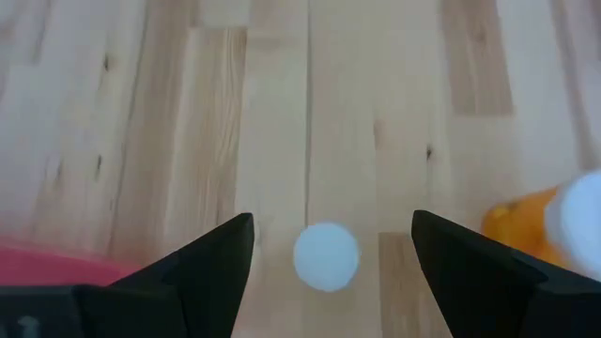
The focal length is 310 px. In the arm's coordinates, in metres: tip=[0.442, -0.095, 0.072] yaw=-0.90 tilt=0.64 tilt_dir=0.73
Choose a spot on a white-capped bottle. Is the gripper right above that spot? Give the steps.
White-capped bottle: at (575, 225)
Spot straight below the gripper: (330, 228)
Offset right in the image: about 0.093 m
Offset up in the image: about -0.001 m
Image right, in the arm's axes = (cos(yaw), sin(yaw)) = (cos(-0.90), sin(-0.90)) = (0.622, -0.783)
Image up, in the arm's axes = (-sin(yaw), cos(yaw)) = (0.783, 0.622)
Move = offset right * image right + offset up * image up = 0.093 * (0.622, -0.783) + (-0.001) * (0.783, 0.622) = (0.057, -0.073) m
Goal = tip + move = (0.442, -0.095) + (0.057, -0.073) = (0.499, -0.168) m
Distance to move = sqrt(0.057^2 + (-0.073)^2) = 0.093 m
Lined up (within 0.02 m)? 0.093 >= 0.02, so no
